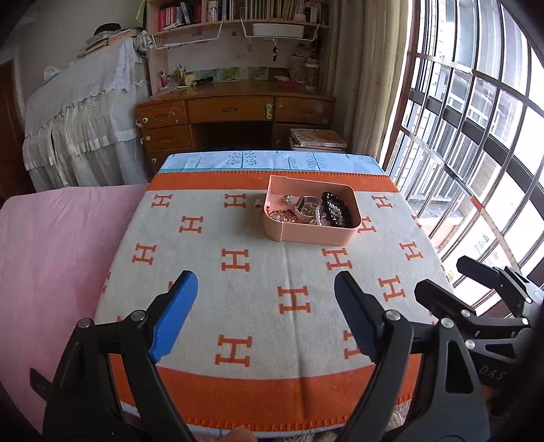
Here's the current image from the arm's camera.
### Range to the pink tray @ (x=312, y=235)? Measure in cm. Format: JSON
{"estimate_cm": 35.5}

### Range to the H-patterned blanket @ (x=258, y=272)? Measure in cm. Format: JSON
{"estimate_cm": 32.7}

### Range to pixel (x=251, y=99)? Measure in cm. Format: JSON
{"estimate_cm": 103.0}

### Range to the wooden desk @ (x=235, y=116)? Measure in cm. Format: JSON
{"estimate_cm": 109.6}

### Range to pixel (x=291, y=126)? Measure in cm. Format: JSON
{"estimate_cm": 114.1}

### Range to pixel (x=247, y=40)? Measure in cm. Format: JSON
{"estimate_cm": 117.1}

